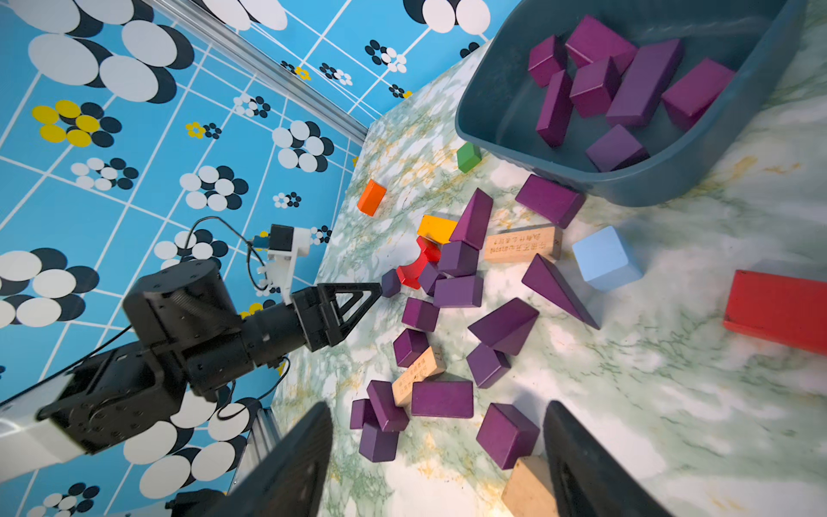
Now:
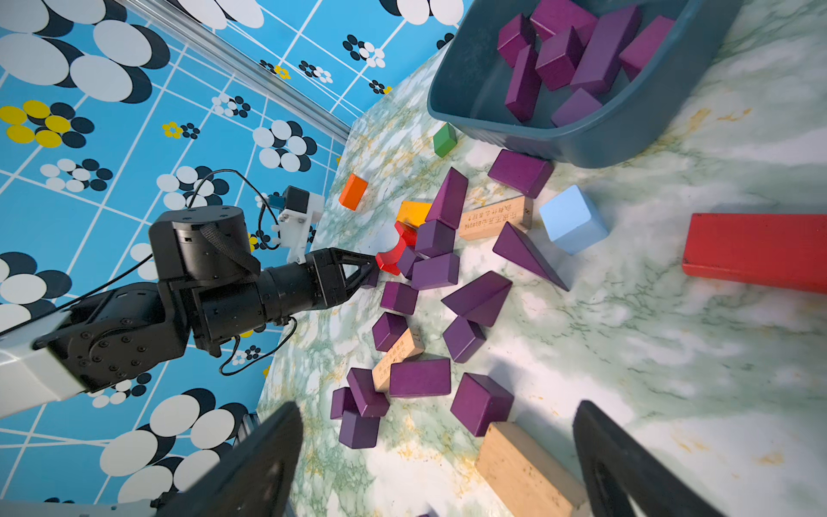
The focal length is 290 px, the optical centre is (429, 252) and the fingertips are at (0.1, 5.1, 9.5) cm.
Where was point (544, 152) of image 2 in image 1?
[576, 185]
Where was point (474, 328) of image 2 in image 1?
[499, 356]
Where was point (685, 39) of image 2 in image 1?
[740, 98]
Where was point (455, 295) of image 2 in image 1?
[480, 324]
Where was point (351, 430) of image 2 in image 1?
[372, 443]
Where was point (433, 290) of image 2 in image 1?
[455, 309]
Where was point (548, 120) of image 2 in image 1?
[583, 153]
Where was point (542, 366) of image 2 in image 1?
[570, 403]
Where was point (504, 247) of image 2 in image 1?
[533, 280]
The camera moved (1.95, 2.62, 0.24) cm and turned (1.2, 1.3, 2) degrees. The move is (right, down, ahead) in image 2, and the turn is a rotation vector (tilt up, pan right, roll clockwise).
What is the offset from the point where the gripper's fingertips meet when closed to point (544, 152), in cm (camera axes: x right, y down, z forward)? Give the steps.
Same point in image 1: (576, 185)
Lens distortion: small
Without the rotation = (576, 185) rotated by (-1.2, -1.3, -2) degrees = (565, 187)
Parallax in y = 187 - 152 = 35 px
Pixels from centre = 187 - 252 = -65 px
Depth = (focal length × move down - pixels from centre × move ahead) / parallax = (290 × 2.62 - (-65) × 0.24) / 35 = (759.8 - (-15.6)) / 35 = 775.4 / 35 = 22.2 cm
Right of the camera ≈ 8.8 cm
Down from the camera ≈ -7.2 cm
Offset = (right, down, depth) - fingertips = (8.8, -7.2, 22.2) - (0.1, 5.1, 9.5) = (8.7, -12.3, 12.7) cm
If I closed now, would that point be between the fingertips? no
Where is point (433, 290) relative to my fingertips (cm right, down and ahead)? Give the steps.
Same point in image 1: (455, 309)
Lens distortion: small
Without the rotation = (455, 309) rotated by (-1.2, -1.3, -2) degrees = (451, 314)
Parallax in y = 314 - 290 = 24 px
Pixels from centre = 314 - 252 = 62 px
Depth = (focal length × move down - pixels from centre × move ahead) / parallax = (290 × 2.62 - 62 × 0.24) / 24 = (759.8 - 14.88) / 24 = 744.92 / 24 = 31.0 cm
Right of the camera ≈ 0.4 cm
Down from the camera ≈ 3.7 cm
Offset = (right, down, depth) - fingertips = (0.4, 3.7, 31.0) - (0.1, 5.1, 9.5) = (0.3, -1.4, 21.5) cm
If I closed now, would that point be between the fingertips? no
